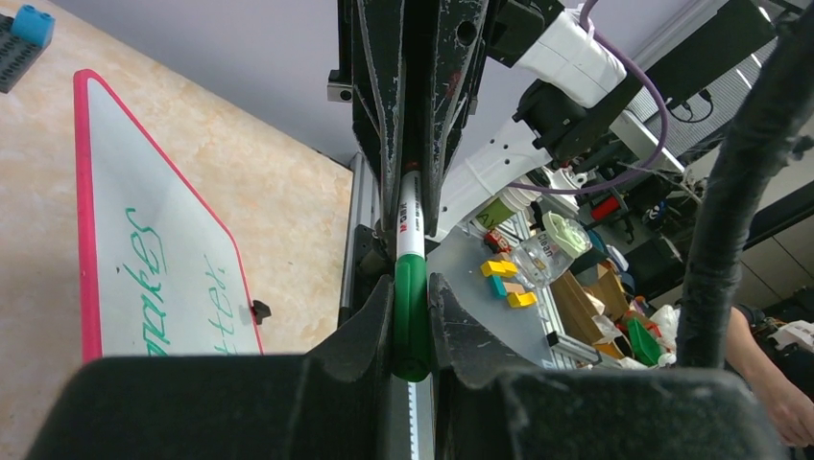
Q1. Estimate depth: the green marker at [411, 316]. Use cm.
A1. Around 12.6 cm.

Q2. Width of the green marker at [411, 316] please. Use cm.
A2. 1.1 cm or so.

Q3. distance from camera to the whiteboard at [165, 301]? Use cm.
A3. About 27.6 cm.

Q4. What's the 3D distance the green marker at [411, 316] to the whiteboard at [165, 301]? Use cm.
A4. Somewhere around 22.4 cm.

